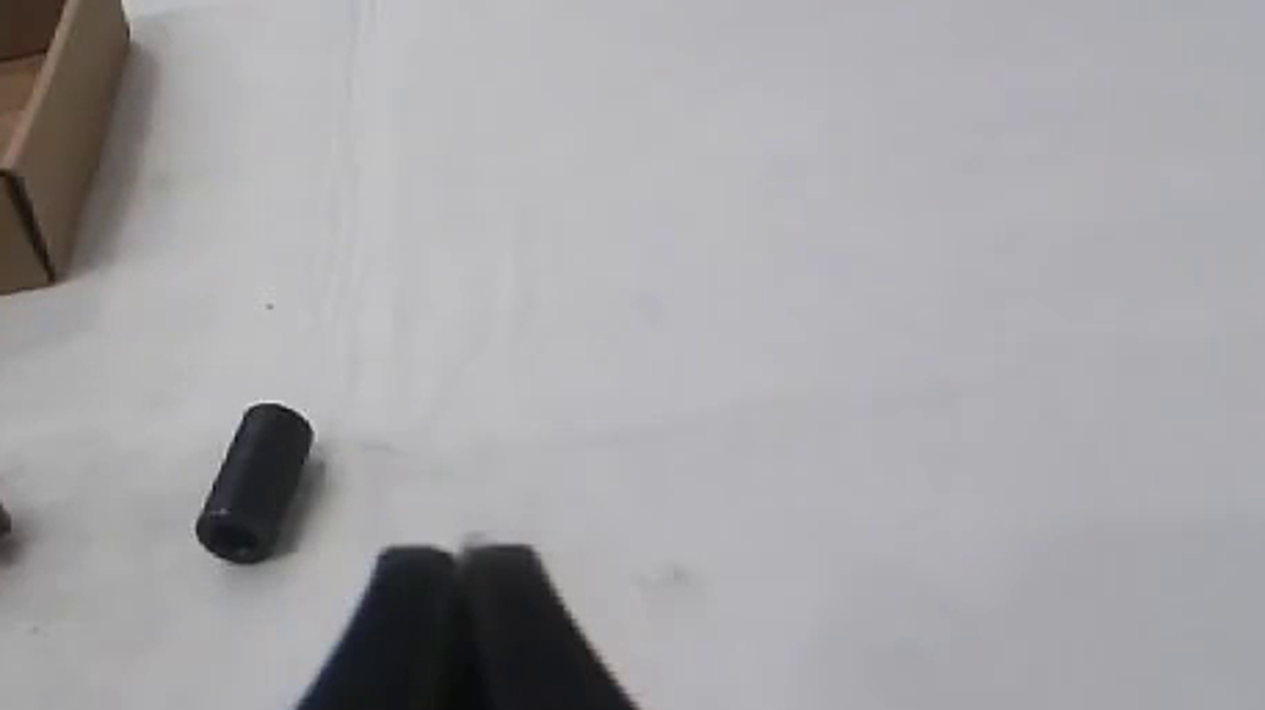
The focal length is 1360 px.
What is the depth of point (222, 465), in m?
0.316
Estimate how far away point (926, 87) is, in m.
0.391
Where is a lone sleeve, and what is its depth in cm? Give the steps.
Position in the image: (252, 482)
Edge pixels: (225, 558), (292, 409)
Apparent size = √((292 − 225)² + (558 − 409)²) = 163 px
Physical size ≈ 3.8 cm
Depth = focal length × physical size ÷ apparent size = 1360 × 3.8 ÷ 163 = 31.7 cm
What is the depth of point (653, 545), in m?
0.288
